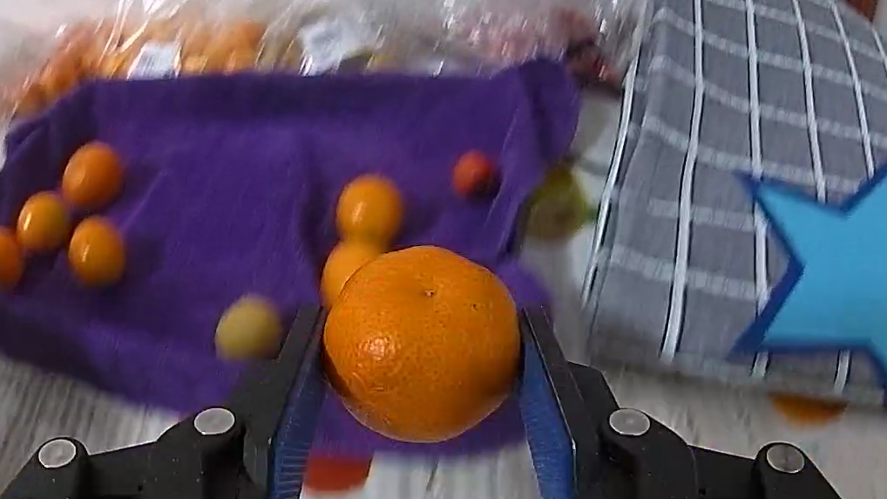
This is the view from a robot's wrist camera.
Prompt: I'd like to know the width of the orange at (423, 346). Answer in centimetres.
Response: 4.0 cm

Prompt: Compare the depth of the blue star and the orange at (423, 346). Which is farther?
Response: the blue star

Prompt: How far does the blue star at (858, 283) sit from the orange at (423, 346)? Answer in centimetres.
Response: 22.0 cm

